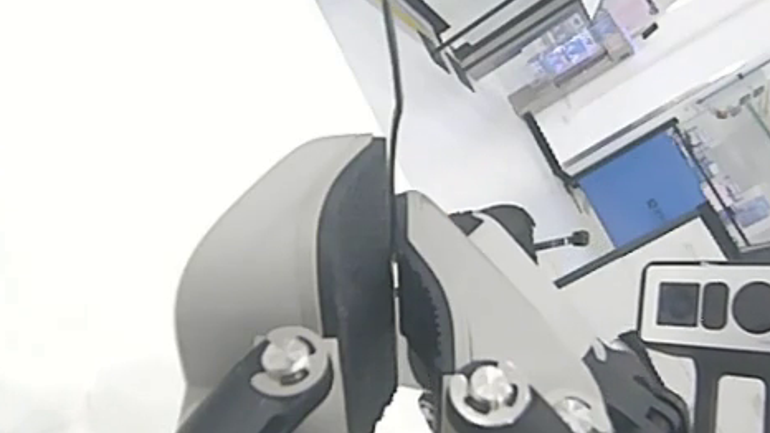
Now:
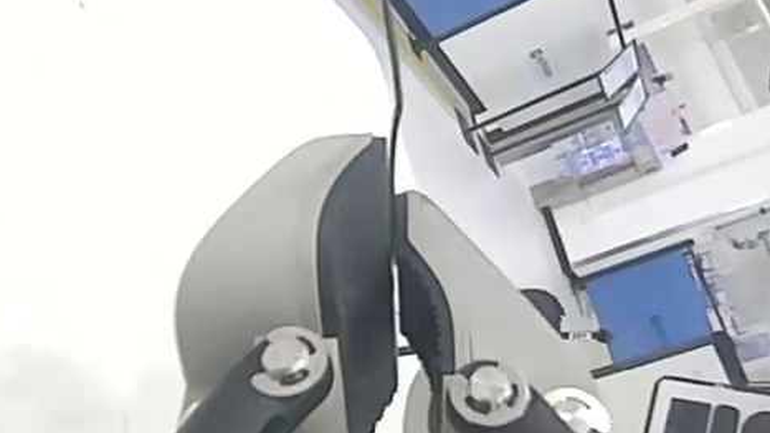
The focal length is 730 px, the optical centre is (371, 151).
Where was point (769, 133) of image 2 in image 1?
out of view
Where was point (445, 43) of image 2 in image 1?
out of view
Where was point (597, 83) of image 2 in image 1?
out of view
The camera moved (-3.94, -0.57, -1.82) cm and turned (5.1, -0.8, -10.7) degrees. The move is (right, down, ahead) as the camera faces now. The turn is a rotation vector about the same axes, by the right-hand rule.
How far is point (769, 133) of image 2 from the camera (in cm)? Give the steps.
Match in image 1: out of view, so can't triangulate
Depth by eye ≈ 285.6 cm
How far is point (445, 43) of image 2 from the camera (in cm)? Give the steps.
Match in image 1: out of view, so can't triangulate
Depth by eye ≈ 295.1 cm
